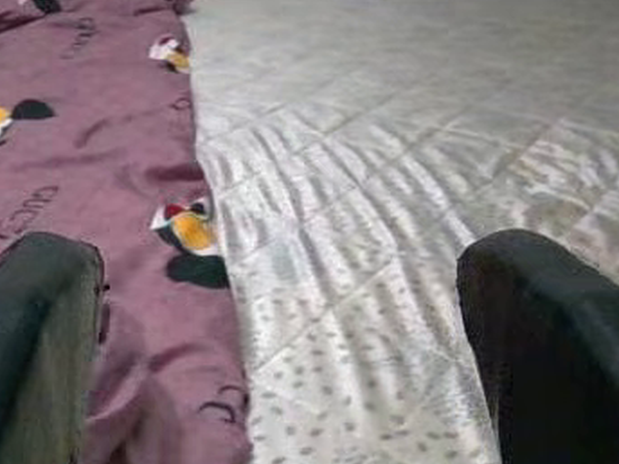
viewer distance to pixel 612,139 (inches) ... 33.7
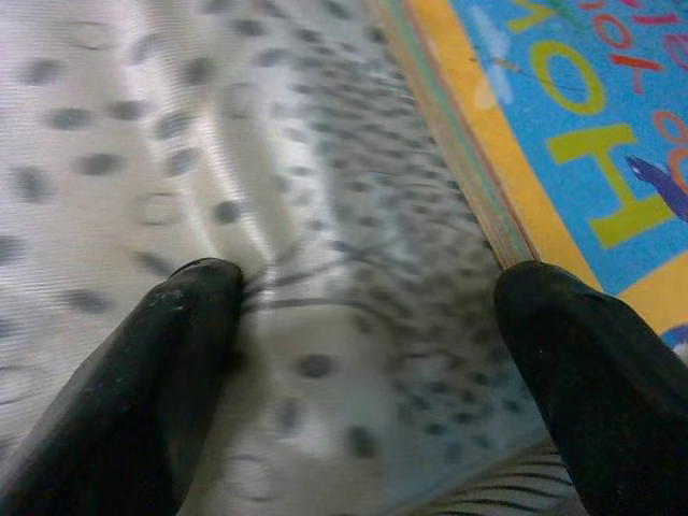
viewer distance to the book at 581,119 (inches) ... 5.1
